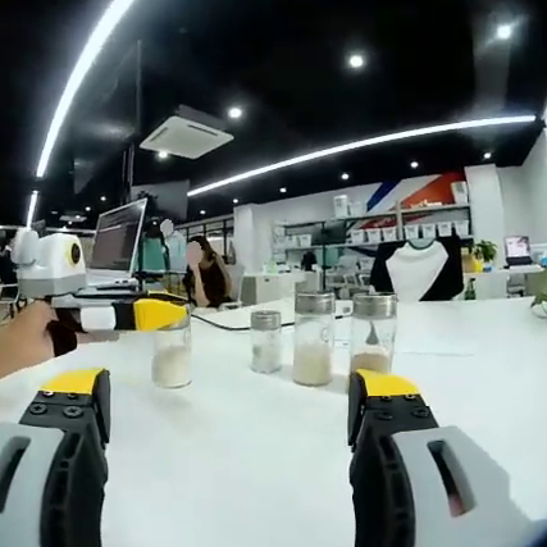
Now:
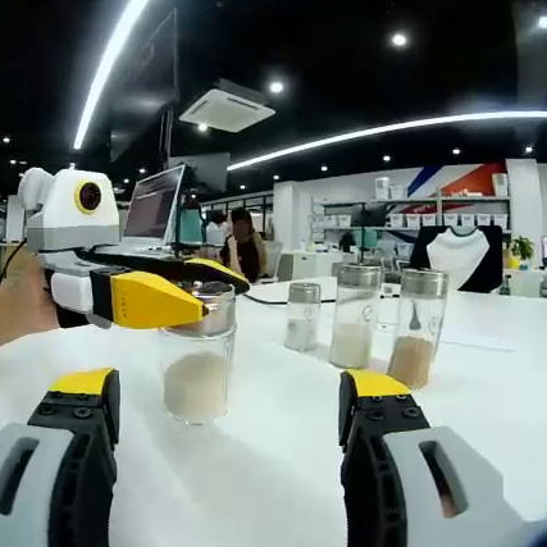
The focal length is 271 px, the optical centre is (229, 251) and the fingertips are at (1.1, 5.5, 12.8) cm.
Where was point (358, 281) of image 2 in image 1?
[313, 307]
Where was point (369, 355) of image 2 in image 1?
[330, 371]
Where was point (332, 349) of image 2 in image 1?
[294, 368]
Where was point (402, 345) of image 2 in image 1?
[358, 361]
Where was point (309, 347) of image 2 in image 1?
[274, 369]
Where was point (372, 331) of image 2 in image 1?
[330, 349]
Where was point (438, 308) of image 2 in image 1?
[389, 326]
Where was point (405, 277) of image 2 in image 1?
[356, 302]
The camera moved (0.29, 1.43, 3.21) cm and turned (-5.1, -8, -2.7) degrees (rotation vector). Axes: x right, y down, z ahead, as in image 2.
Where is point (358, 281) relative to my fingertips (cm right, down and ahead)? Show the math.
In image 1: (313, 307)
Lens distortion: too large to triangulate
Depth by eye ≈ 27.3 cm
Right of the camera ≈ 14.2 cm
Down from the camera ≈ 3.2 cm
From the fingertips = (right, down, depth) − fingertips = (14.2, 3.2, 27.3) − (1.1, 5.5, 12.8) = (13.1, -2.3, 14.5) cm
Between the fingers? no
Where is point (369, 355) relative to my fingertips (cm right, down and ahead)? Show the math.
In image 1: (330, 371)
Lens distortion: too large to triangulate
Depth by eye ≈ 27.7 cm
Right of the camera ≈ 16.9 cm
Down from the camera ≈ 12.5 cm
From the fingertips = (right, down, depth) − fingertips = (16.9, 12.5, 27.7) − (1.1, 5.5, 12.8) = (15.8, 7.0, 14.9) cm
Between the fingers? no
